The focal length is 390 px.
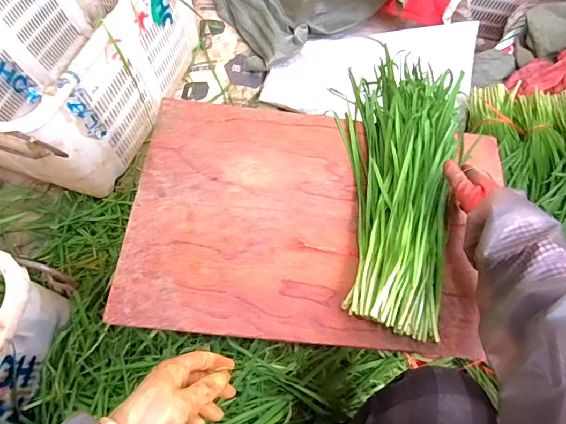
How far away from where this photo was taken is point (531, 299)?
0.392 m

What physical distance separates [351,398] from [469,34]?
97.0 centimetres

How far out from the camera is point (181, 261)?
556 millimetres

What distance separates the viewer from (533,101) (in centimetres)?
99.1

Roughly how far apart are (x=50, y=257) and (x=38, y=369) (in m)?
0.379

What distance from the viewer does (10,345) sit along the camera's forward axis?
526 mm

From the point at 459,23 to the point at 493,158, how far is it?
0.586 meters

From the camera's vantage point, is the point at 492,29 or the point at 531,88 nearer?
the point at 531,88

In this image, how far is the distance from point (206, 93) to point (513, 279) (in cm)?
92.2

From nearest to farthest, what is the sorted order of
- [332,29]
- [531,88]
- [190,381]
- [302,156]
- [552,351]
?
[552,351]
[190,381]
[302,156]
[531,88]
[332,29]

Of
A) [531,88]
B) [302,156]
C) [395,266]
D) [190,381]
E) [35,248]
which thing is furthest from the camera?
[531,88]

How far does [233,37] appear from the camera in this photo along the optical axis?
120.0 centimetres

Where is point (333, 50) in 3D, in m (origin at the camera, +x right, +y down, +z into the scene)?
(0.153, -0.495, 1.181)

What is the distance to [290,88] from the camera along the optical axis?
1.127m

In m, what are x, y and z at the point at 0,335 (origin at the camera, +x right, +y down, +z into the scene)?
(-0.374, 0.164, 0.511)

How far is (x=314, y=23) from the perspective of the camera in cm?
120.9

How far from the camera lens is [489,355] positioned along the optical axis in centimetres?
42.5

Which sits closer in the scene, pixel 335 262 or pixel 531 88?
pixel 335 262

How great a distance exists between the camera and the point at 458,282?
579 millimetres

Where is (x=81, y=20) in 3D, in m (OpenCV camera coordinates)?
(-0.640, -0.608, 1.224)

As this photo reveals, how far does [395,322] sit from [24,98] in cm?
114.8

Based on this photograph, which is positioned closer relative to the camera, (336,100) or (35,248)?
(35,248)

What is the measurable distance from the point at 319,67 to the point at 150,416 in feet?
3.474
